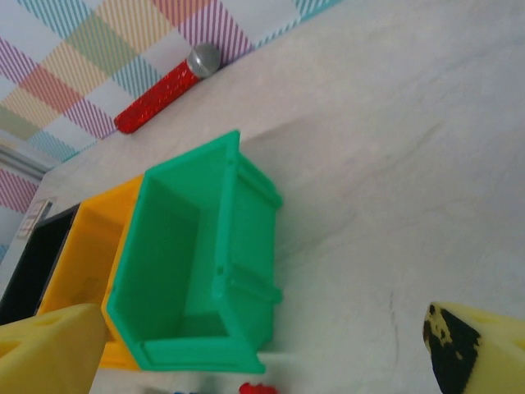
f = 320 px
1. What's the distance to the orange-yellow bin at (83, 277) from the camera position in inches?
14.1
2. the depth at the green bin at (194, 297) in inches?
12.3
3. With the gripper opened to 2.5 inches, will the green bin at (194, 297) fit between the fingers?
nope
